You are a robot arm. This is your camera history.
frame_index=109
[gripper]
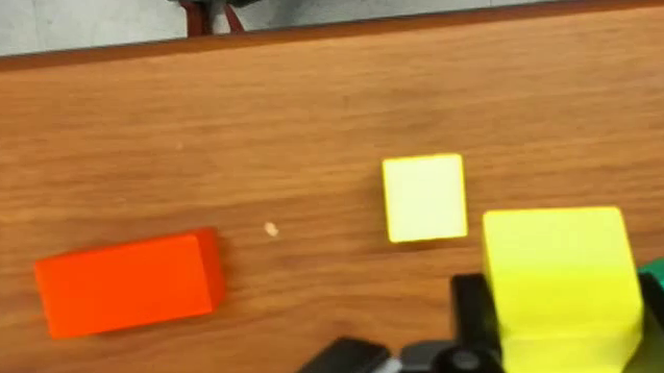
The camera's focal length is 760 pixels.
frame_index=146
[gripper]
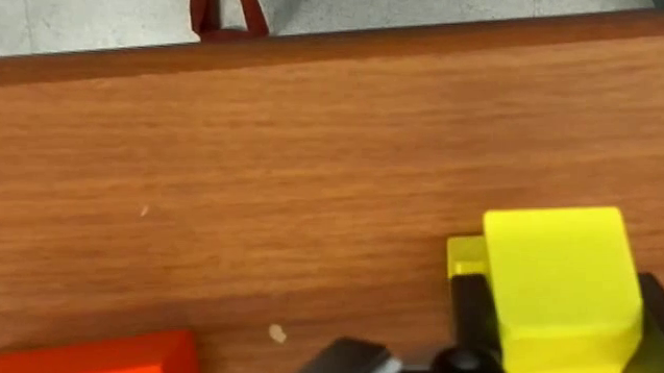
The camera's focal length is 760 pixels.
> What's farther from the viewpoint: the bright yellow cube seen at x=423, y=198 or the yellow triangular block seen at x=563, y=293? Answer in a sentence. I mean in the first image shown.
Of the two, the bright yellow cube seen at x=423, y=198 and the yellow triangular block seen at x=563, y=293, the farther is the bright yellow cube.
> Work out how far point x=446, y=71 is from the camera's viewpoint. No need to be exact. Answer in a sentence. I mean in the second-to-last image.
From the lens, point x=446, y=71 is about 308 mm away.
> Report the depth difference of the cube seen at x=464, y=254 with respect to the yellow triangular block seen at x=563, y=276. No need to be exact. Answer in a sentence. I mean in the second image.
The distance from the camera to the cube seen at x=464, y=254 minus the distance to the yellow triangular block seen at x=563, y=276 comes out to 39 mm.
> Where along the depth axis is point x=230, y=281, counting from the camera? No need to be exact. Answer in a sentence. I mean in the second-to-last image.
From where the picture was taken, point x=230, y=281 is about 323 mm away.
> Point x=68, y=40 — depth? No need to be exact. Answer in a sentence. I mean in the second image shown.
The distance from the camera to point x=68, y=40 is 993 mm.
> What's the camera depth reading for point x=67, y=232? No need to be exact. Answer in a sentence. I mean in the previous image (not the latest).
The scene depth at point x=67, y=232 is 328 mm.
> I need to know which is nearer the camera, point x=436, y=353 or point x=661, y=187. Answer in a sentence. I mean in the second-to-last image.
Of point x=436, y=353 and point x=661, y=187, the one in front from the camera's view is point x=436, y=353.
